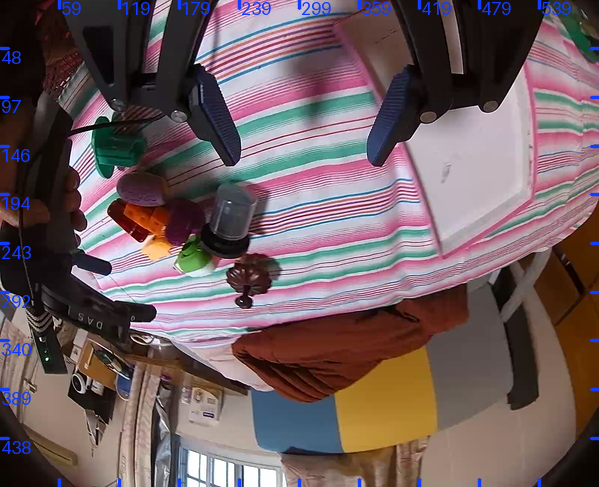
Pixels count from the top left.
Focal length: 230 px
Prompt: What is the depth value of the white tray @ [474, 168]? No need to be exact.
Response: About 21 cm

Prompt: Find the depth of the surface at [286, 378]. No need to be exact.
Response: About 44 cm

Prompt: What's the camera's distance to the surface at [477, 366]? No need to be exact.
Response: About 57 cm

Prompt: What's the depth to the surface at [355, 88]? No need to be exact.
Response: About 17 cm

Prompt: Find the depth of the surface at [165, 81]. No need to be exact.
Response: About 5 cm

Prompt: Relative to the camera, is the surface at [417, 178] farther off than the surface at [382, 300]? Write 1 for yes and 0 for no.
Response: 0

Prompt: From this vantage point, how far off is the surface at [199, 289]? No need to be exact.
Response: About 36 cm

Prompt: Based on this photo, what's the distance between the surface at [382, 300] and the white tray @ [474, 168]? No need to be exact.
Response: About 26 cm

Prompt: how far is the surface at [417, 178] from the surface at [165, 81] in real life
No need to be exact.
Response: About 24 cm

